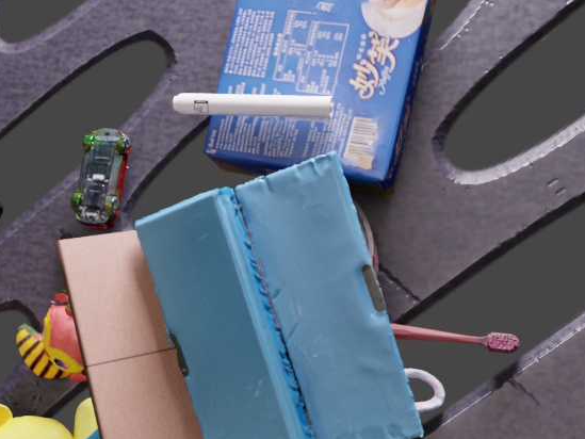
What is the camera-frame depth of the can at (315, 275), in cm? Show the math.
Edges: (238, 188), (393, 347)
Real size across the line of sight ≈ 18.4 cm
Apparent size = √((393 − 238)² + (347 − 188)²) = 222 px
Focal length ≈ 980 px
Depth = focal length × real size / apparent size = 980 × 18.4 / 222 = 81.2 cm
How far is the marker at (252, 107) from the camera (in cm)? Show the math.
Edges: (172, 103), (333, 107)
Real size across the line of sight ≈ 12.9 cm
Apparent size = √((333 − 172)² + (107 − 103)²) = 161 px
Depth = focal length × real size / apparent size = 980 × 12.9 / 161 = 78.5 cm
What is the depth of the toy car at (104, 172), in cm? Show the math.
Edges: (111, 128), (91, 227)
Real size across the line of sight ≈ 9.2 cm
Apparent size = √((111 − 91)² + (227 − 128)²) = 101 px
Depth = focal length × real size / apparent size = 980 × 9.2 / 101 = 89.3 cm
